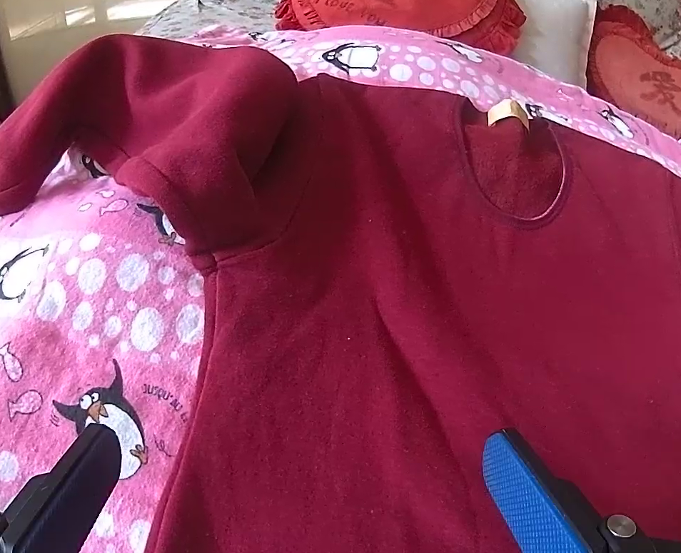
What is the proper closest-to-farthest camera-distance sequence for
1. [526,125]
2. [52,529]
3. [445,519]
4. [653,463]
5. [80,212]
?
1. [52,529]
2. [445,519]
3. [653,463]
4. [80,212]
5. [526,125]

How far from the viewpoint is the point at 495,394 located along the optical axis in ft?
0.71

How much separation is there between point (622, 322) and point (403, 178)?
17.9 centimetres

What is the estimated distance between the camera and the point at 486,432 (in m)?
0.20

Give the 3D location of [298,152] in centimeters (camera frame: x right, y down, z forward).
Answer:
(-2.7, -8.3, 28.3)

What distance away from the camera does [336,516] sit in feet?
0.56

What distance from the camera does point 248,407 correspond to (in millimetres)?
195

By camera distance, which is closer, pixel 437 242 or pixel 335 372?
pixel 335 372

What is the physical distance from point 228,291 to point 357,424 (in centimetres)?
9.5

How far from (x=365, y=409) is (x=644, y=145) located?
433mm

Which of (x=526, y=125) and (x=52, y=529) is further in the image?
(x=526, y=125)

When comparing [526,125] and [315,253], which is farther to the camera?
[526,125]

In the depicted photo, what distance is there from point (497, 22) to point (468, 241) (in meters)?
0.55

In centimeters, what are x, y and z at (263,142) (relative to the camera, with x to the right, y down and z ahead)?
(-4.5, -8.2, 25.4)

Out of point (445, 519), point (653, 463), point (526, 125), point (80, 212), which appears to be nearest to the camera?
point (445, 519)

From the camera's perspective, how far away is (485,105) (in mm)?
343

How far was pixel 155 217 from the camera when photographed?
0.847 ft

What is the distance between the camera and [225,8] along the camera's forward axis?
770 millimetres

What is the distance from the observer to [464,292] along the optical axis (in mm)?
261

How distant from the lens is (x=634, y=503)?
0.589ft

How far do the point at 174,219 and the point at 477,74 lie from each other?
31.4cm

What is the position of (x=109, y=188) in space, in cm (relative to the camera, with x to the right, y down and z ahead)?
(-16.4, -6.7, 28.1)

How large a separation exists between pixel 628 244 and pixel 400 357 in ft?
0.69
